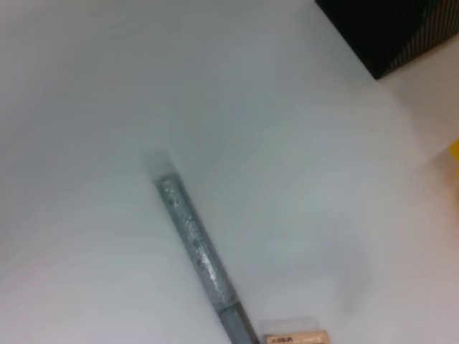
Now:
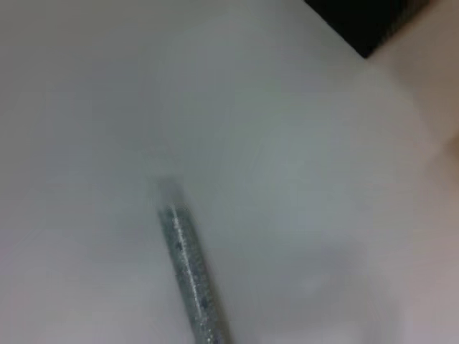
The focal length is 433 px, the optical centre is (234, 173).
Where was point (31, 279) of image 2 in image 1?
[80, 201]
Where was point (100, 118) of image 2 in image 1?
[155, 90]
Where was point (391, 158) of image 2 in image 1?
[382, 160]
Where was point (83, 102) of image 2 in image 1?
[144, 75]
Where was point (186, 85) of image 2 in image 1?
[226, 76]
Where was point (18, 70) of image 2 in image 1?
[99, 44]
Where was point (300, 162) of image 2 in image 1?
[307, 150]
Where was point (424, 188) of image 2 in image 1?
[406, 188]
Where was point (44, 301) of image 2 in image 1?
[87, 219]
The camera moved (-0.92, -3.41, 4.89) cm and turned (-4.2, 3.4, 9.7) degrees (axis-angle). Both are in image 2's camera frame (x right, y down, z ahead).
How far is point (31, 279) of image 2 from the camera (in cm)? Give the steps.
In image 1: (80, 201)
Lens distortion: small
Without the rotation = (80, 201) rotated by (4.2, -3.4, -9.7) degrees = (56, 198)
Parallax in y = 198 - 279 = -81 px
Pixels from centre = 198 - 173 = 25 px
Depth = (focal length * move down - pixels from centre * move ahead) / parallax = (433 * (-3.41) - 25 * 4.89) / (-81) = (-1476.53 - 122.25) / (-81) = -1598.78 / (-81) = 19.7 cm
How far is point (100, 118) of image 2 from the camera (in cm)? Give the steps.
In image 1: (155, 90)
Lens distortion: small
Without the rotation = (155, 90) rotated by (4.2, -3.4, -9.7) degrees = (111, 73)
Parallax in y = 73 - 118 = -45 px
Pixels from centre = 73 - 173 = -100 px
Depth = (focal length * move down - pixels from centre * move ahead) / parallax = (433 * (-3.41) - (-100) * 4.89) / (-45) = (-1476.53 - (-489)) / (-45) = -987.53 / (-45) = 21.9 cm
